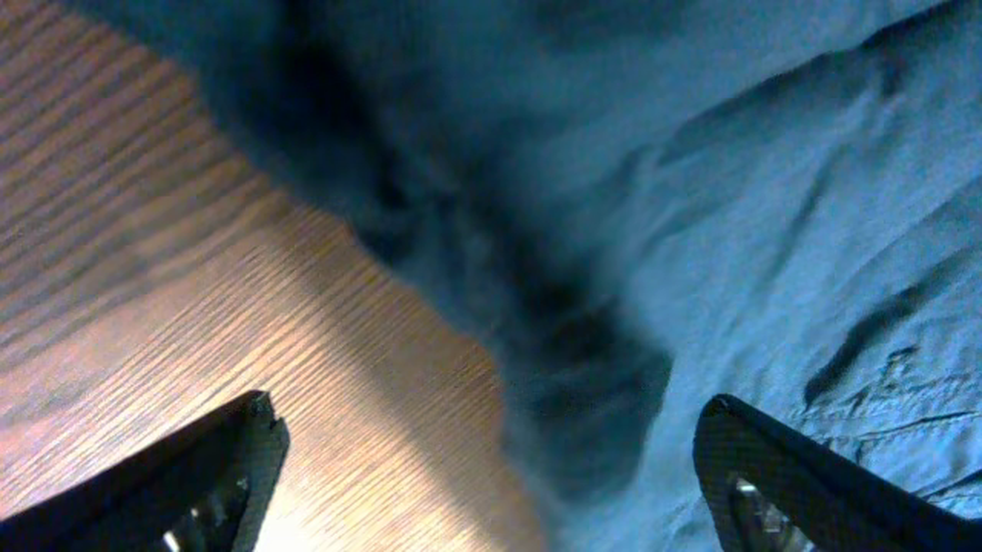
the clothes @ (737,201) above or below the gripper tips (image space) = Above.
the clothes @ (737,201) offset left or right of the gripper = Right by 7 centimetres.
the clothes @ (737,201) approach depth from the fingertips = 6 centimetres.
